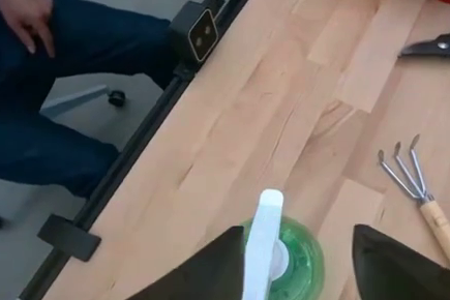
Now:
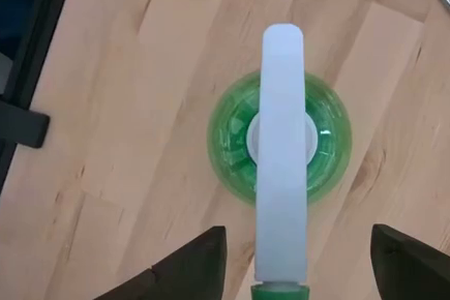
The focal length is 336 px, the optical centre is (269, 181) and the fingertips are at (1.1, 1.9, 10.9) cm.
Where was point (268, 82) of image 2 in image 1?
[256, 225]
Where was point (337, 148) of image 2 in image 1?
[313, 277]
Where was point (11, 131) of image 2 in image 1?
[70, 247]
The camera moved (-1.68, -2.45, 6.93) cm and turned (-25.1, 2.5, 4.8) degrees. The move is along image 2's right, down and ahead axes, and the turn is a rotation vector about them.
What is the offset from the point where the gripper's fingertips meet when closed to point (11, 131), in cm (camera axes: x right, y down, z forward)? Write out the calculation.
In image 1: (70, 247)
Lens distortion: small
Without the rotation = (70, 247) rotated by (25.1, -2.5, -4.8) degrees = (50, 115)
Parallax in x = 50 - 11 = 39 px
Pixels from centre = 50 - 269 = -219 px
Depth = (focal length × move right - pixels from centre × move ahead) / parallax = (336 × (-1.68) - (-219) × 6.93) / 39 = (-564.48 - (-1517.67)) / 39 = 953.19 / 39 = 24.4 cm
Right of the camera ≈ -18.9 cm
Down from the camera ≈ -3.7 cm
From the fingertips = (right, down, depth) - fingertips = (-18.9, -3.7, 24.4) - (1.1, 1.9, 10.9) = (-20.0, -5.6, 13.5) cm
Between the fingers? no
